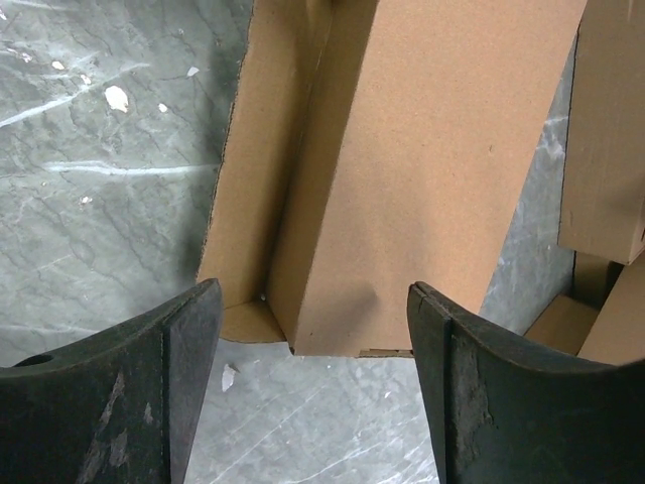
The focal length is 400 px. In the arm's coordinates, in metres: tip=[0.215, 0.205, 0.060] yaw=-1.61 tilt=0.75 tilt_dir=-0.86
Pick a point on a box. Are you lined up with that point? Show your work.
Box: pixel (386, 118)
Where the gripper would land if lowered straight down: (318, 281)
Gap right in the image ≈ 0.029 m
Gap up in the image ≈ 0.058 m
Image right, in the arm's axes = (cos(yaw), sin(yaw)) = (cos(-1.61), sin(-1.61)) = (-0.039, -0.999)
Image up, in the arm's axes = (-sin(yaw), cos(yaw)) = (0.999, -0.039)
Move = gap right · image right + gap up · image up = 0.029 · (-0.039, -0.999) + 0.058 · (0.999, -0.039) = (0.057, -0.031) m
New position = tip + move = (0.215, 0.205) + (0.057, -0.031) = (0.272, 0.174) m
Length of the move = √(0.057² + (-0.031)²) = 0.065 m
Lined up (within 0.02 m)? 0.065 ≥ 0.02, so no
